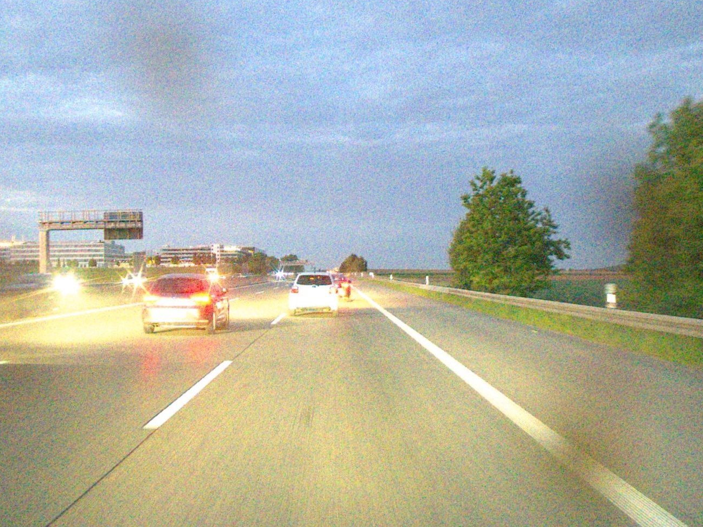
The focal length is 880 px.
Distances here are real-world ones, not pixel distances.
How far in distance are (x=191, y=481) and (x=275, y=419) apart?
2772 millimetres

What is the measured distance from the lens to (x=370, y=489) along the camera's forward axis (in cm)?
633

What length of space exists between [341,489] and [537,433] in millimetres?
2921

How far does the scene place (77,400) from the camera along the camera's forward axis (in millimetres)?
10490

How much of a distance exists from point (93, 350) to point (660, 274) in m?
15.4

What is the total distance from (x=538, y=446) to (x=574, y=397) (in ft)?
10.8

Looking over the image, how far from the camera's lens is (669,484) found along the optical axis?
6.43m

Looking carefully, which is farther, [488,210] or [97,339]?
[488,210]

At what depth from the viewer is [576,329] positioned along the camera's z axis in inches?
882

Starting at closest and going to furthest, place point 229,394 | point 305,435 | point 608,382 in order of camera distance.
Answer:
point 305,435, point 229,394, point 608,382

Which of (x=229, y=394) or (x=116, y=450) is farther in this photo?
(x=229, y=394)

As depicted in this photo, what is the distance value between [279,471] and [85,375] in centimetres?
725

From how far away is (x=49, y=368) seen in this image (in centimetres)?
1393

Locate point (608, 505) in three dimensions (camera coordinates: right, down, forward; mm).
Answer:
(1733, 1551, 5881)

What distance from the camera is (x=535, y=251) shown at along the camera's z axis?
5158 centimetres

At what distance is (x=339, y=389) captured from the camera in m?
11.6

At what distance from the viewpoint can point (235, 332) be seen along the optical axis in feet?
74.2

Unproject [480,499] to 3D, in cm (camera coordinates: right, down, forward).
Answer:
(89, 156, 605)

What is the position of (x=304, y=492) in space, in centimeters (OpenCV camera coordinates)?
(-34, 158, 631)

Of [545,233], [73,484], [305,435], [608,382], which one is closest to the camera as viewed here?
[73,484]

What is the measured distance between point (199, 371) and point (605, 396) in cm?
612

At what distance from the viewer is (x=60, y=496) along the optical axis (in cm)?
599

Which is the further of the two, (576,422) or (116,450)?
(576,422)
